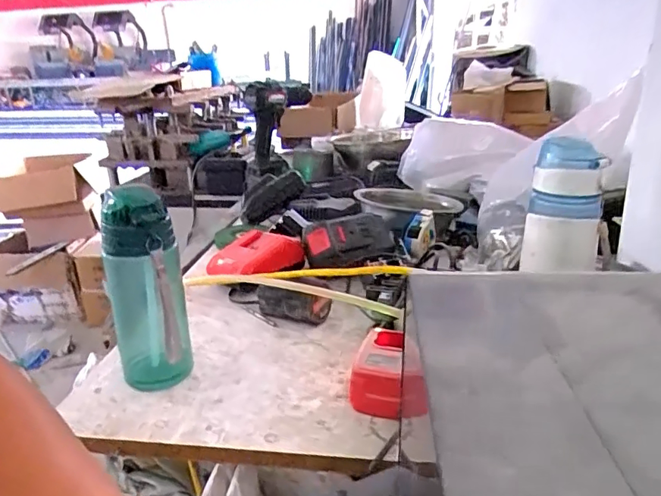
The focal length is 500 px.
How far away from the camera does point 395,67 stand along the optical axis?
200.9 centimetres

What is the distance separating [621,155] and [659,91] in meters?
0.097

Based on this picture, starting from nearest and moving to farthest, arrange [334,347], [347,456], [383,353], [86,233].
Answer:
1. [347,456]
2. [383,353]
3. [334,347]
4. [86,233]

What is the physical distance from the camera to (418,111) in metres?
2.332

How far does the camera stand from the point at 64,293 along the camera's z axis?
2.186 metres

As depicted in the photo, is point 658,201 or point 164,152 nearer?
point 658,201

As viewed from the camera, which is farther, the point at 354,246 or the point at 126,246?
the point at 354,246

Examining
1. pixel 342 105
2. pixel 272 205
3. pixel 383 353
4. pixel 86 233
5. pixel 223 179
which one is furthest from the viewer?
pixel 86 233

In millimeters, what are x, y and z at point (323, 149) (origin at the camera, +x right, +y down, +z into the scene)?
(-21, -270, 1378)

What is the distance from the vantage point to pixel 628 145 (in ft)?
2.201

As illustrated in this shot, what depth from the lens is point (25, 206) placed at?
2265 millimetres

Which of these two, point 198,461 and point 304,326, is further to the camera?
point 304,326

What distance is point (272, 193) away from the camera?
93.9 centimetres

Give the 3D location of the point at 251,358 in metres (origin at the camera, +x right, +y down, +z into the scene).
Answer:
(-0.086, 0.119, 0.538)

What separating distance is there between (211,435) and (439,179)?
78.2cm

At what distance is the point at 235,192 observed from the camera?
57.50 inches

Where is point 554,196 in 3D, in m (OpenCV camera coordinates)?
(0.220, -0.050, 0.502)

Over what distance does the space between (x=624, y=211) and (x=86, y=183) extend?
2.174 metres

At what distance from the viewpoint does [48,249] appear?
2174 millimetres

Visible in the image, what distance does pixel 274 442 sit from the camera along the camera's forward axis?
420 millimetres

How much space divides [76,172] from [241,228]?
5.553ft

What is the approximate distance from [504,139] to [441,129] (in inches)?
6.60

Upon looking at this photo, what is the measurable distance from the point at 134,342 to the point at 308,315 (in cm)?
19.4
